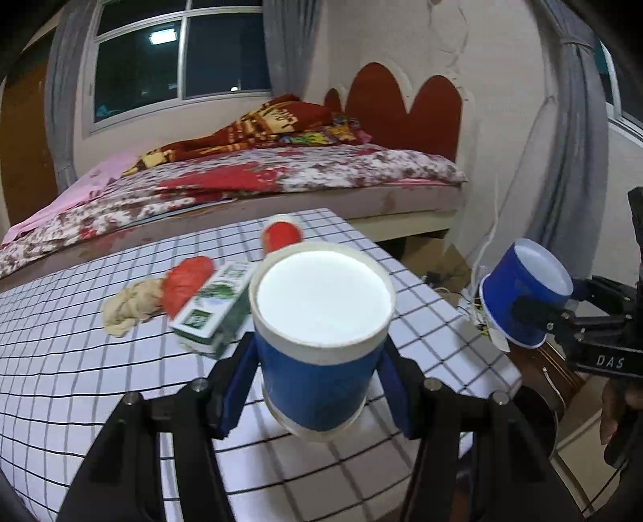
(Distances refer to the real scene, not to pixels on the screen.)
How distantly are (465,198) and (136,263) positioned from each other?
1180 mm

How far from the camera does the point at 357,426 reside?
0.172 metres

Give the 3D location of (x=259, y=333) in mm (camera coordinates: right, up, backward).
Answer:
(-19, -21, -83)

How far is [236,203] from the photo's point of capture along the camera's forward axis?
54.7 centimetres

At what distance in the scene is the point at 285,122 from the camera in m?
1.183

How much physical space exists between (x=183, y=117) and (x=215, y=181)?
148.8cm

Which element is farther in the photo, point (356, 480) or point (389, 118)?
point (389, 118)

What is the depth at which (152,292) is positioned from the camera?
26.4 centimetres

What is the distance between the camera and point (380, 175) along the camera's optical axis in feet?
2.265

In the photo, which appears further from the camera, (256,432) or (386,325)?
(256,432)

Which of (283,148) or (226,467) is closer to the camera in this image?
(226,467)

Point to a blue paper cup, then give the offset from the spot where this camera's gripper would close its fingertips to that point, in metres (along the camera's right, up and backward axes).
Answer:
(318,361), offset (0.002, 0.007, 0.055)

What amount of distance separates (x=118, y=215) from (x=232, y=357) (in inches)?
22.94

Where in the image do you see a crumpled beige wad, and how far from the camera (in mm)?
(129, 309), 250 mm

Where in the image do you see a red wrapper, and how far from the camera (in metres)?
[185,281], 0.259 metres

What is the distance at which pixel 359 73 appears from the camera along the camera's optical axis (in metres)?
1.178

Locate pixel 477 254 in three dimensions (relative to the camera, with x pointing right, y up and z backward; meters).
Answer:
(0.731, 0.089, -0.928)

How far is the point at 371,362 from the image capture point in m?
0.087

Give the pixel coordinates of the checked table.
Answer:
(80, 361)

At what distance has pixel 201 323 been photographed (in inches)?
8.71

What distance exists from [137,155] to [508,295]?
2.120 meters
